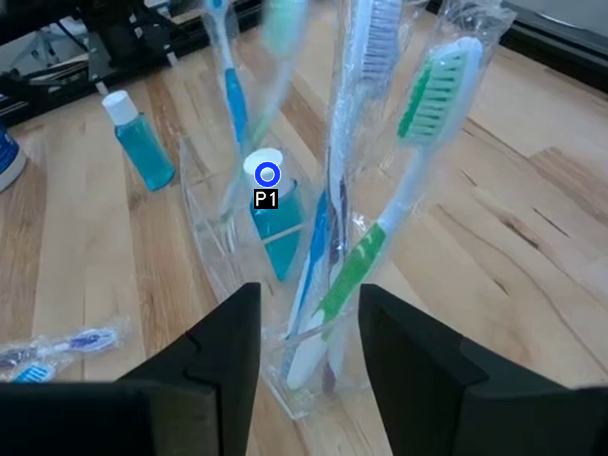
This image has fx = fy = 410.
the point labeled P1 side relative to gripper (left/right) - Left.
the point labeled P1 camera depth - 8.6 inches.
